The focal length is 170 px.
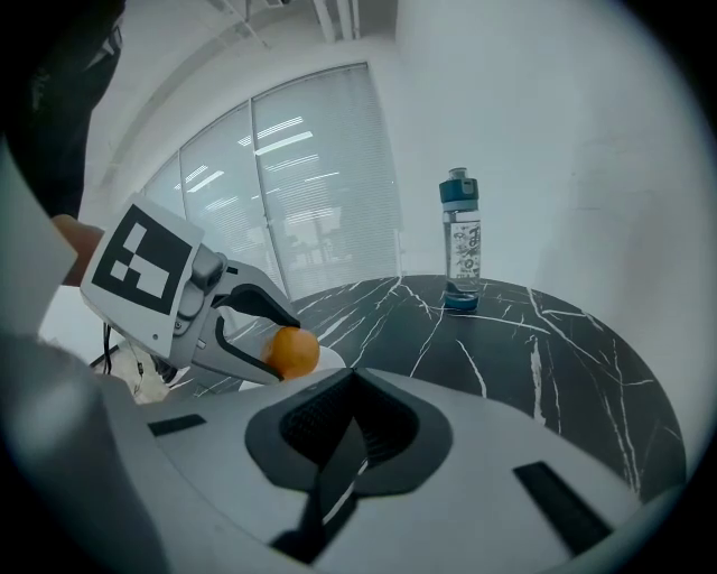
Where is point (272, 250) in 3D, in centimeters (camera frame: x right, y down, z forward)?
(-77.7, -31.5, 140.7)

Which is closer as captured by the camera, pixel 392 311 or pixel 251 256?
pixel 392 311

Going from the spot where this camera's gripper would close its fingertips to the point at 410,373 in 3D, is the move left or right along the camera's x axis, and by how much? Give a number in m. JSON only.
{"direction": "right", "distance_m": 0.072}

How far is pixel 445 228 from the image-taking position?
0.962ft

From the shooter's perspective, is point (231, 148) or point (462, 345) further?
point (231, 148)

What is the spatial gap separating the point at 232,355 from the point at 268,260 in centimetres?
153.4

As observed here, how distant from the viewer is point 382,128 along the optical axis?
3.350 ft

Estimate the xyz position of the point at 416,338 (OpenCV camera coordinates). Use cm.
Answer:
(9.2, 8.5, 26.0)

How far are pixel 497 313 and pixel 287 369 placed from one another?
356mm

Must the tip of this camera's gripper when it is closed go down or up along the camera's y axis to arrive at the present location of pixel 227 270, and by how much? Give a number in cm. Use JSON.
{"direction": "up", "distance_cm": 6.8}

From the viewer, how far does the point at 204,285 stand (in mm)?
103

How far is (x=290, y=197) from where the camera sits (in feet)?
4.09

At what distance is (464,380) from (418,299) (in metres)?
0.23

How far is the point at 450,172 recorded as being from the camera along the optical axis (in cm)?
24.7

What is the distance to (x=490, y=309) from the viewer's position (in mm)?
283

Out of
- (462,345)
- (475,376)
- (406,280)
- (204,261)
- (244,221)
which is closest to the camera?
(204,261)

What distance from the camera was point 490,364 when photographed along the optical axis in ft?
0.57

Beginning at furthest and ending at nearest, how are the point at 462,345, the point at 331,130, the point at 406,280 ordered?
the point at 331,130, the point at 406,280, the point at 462,345

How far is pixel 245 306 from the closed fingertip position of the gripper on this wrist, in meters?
0.15

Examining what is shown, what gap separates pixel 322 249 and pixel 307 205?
378 mm

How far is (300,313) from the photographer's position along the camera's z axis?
0.42 m

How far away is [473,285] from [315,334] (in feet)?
1.05

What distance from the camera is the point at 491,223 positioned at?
0.59m

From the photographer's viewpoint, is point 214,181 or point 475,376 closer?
point 475,376

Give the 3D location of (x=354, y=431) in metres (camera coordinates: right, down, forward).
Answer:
(-0.005, 0.146, 0.139)

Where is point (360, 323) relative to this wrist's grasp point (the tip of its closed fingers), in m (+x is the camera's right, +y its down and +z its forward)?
(0.008, 0.022, 0.224)

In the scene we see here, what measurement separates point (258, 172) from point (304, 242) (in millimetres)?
764
